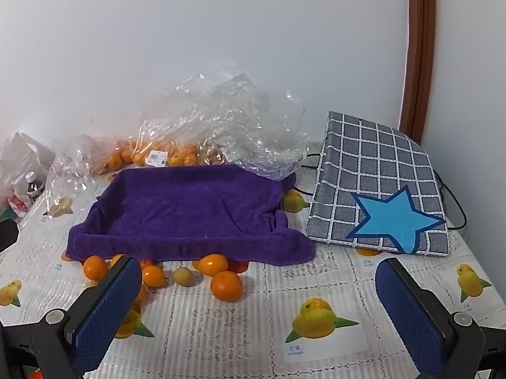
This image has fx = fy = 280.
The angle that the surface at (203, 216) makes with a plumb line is 88°.
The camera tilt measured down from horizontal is 35°.
